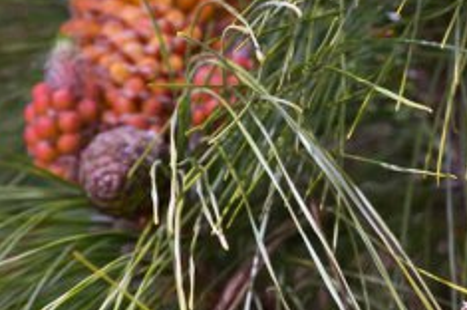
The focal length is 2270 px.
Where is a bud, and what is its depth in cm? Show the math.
Pixel: (120, 171)
Edge pixels: (112, 213), (128, 126)
Size in the image = √((128 − 112)² + (213 − 126)²) = 88 px
Actual size ≈ 2.7 cm
Distance from the camera = focal length × actual size ÷ size in the image = 2270 × 2.7 ÷ 88 = 69.6 cm
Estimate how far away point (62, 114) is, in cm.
73.2
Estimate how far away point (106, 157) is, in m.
0.689
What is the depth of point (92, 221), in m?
0.725
